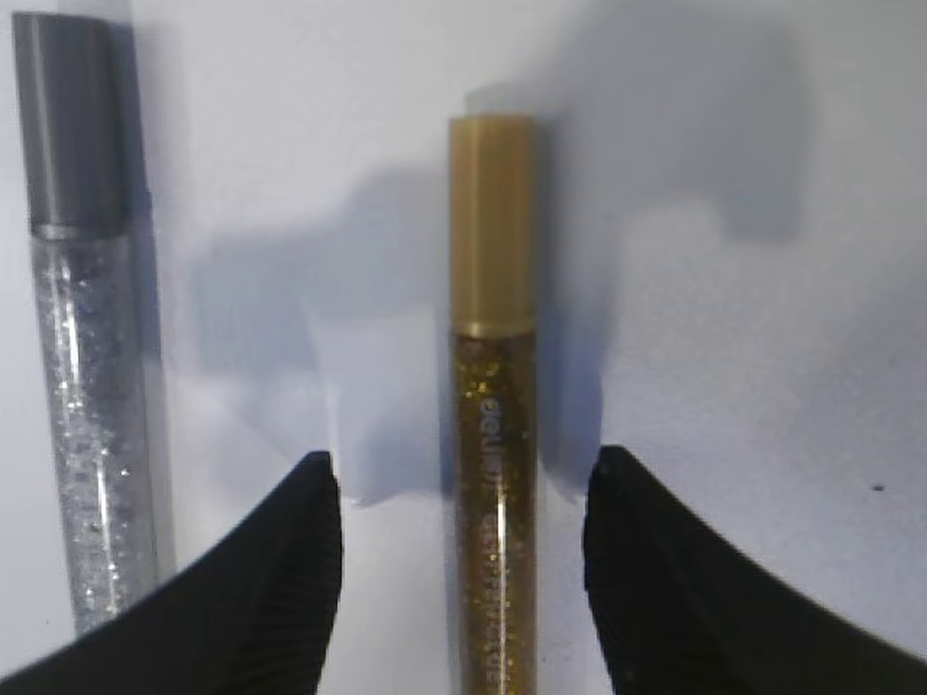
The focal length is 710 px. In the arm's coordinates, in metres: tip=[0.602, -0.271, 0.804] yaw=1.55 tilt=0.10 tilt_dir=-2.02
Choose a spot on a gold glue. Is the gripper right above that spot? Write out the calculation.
Gold glue: pixel (493, 407)
Where the gripper would land: (459, 469)
Offset right in the picture ≈ 0.006 m
Offset up in the picture ≈ 0.014 m
Picture right, in the arm's axes = (cos(yaw), sin(yaw)) = (cos(1.55), sin(1.55)) = (0.021, 1.000)
Picture up, in the arm's axes = (-sin(yaw), cos(yaw)) = (-1.000, 0.021)
Move = offset right * picture right + offset up * picture up = 0.006 * (0.021, 1.000) + 0.014 * (-1.000, 0.021) = (-0.014, 0.006) m
Target = tip + move = (0.602, -0.271) + (-0.014, 0.006) = (0.588, -0.265) m
Distance to move = sqrt((-0.014)^2 + 0.006^2) = 0.015 m
Lined up (within 0.02 m)? 0.015 < 0.02, so yes
